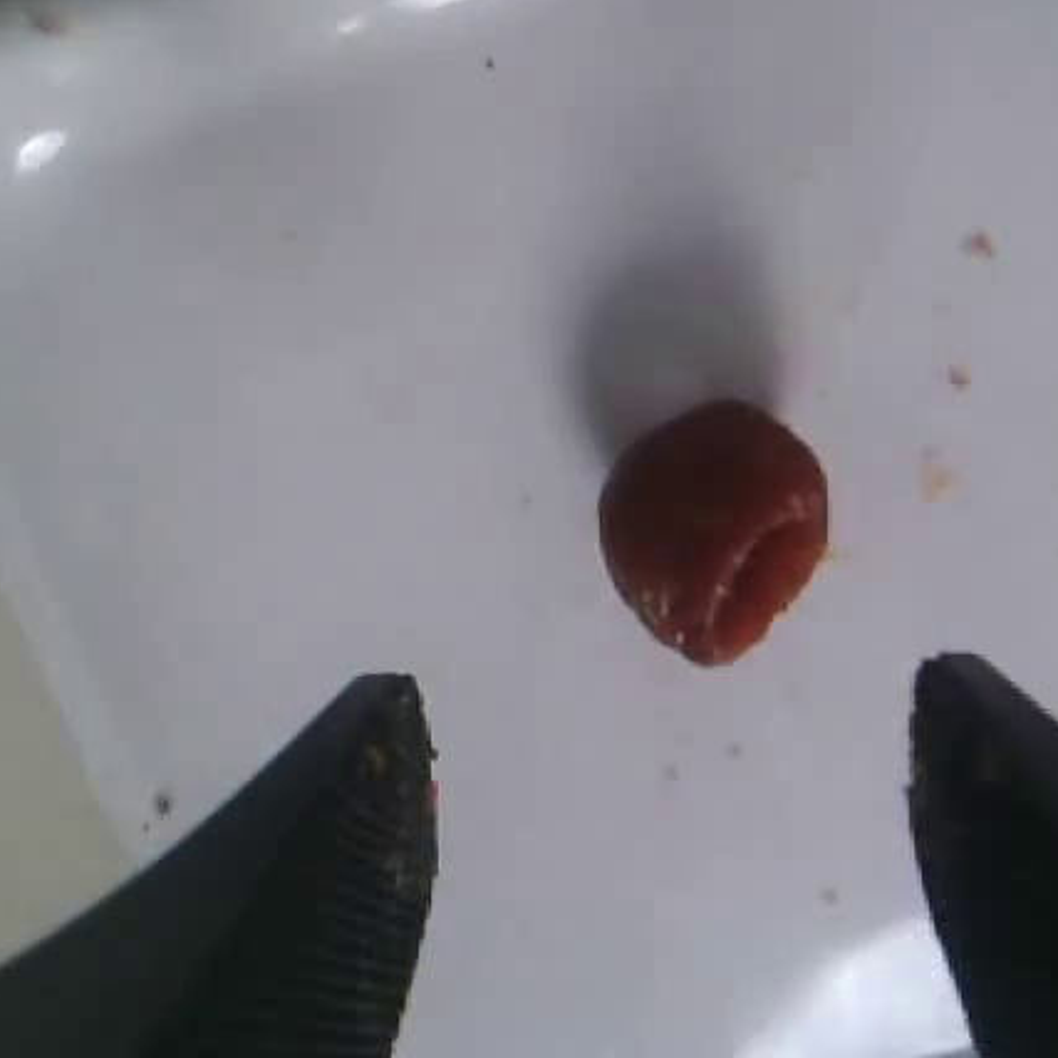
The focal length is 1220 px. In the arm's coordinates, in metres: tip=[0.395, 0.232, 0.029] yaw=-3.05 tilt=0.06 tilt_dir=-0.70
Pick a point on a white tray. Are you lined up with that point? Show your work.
White tray: pixel (293, 234)
Spot straight below the gripper: (669, 646)
Error right in the picture ≈ -0.047 m
Error up in the picture ≈ 0.043 m
Picture right, in the arm's axes = (cos(yaw), sin(yaw)) = (cos(-3.05), sin(-3.05)) = (-0.996, -0.091)
Picture up, in the arm's axes = (-sin(yaw), cos(yaw)) = (0.091, -0.996)
Move = error right · picture right + error up · picture up = -0.047 · (-0.996, -0.091) + 0.043 · (0.091, -0.996) = (0.051, -0.039) m
Goal = tip + move = (0.395, 0.232) + (0.051, -0.039) = (0.446, 0.193) m
Length of the move = √(0.051² + (-0.039)²) = 0.064 m
Lined up (within 0.02 m)? 0.064 ≥ 0.02, so no
